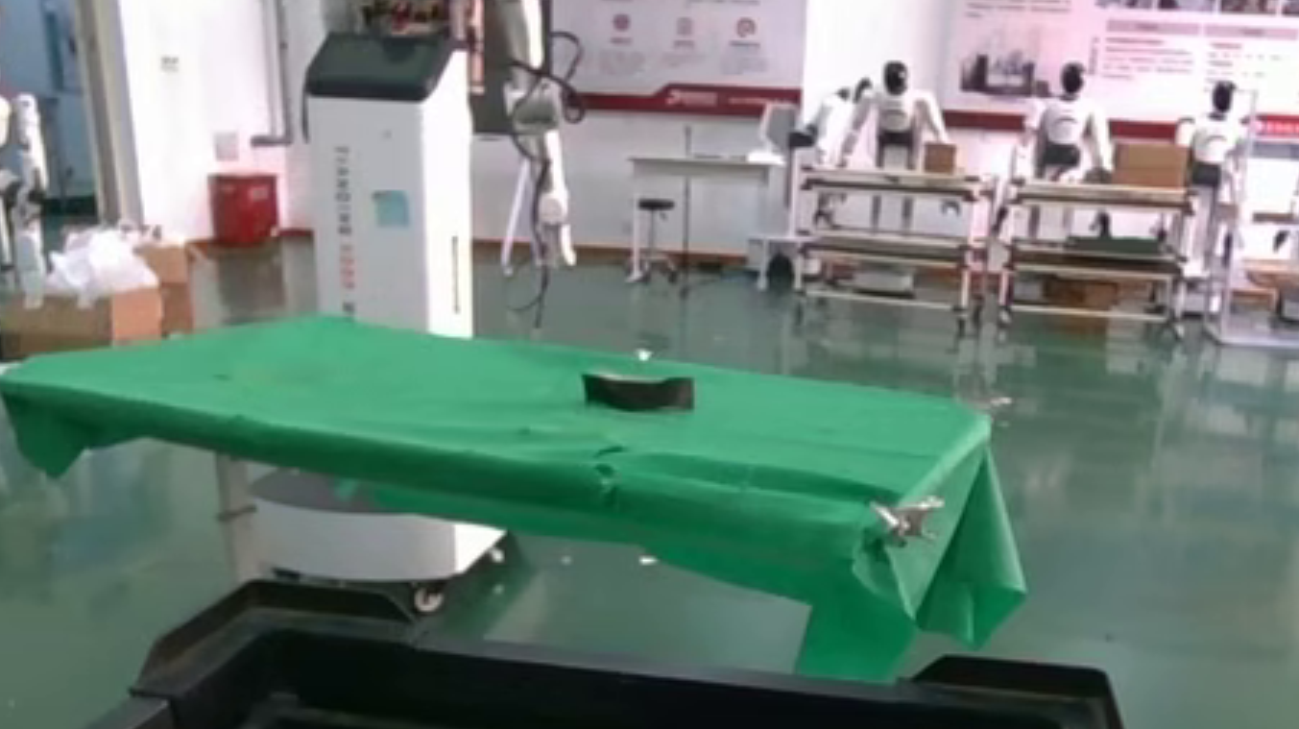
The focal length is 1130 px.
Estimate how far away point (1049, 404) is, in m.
4.704
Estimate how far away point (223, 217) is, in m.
6.970
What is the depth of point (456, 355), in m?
1.597
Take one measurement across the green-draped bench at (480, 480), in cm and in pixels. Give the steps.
Real size ≈ 128.4 cm
Edges: (11, 417), (1018, 554)
Size in pixels = √((1018 - 11)² + (554 - 417)²) = 1016 px
